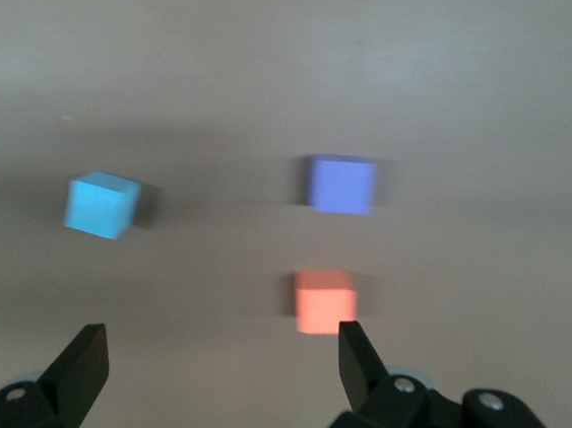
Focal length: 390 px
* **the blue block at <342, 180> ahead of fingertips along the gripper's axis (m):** 0.289
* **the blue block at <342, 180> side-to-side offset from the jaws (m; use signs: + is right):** 0.120
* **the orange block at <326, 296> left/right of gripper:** right
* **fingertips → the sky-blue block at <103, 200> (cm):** 35.2
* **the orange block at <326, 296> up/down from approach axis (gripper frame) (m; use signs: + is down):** 0.115
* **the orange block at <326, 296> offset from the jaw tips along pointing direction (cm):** 31.2
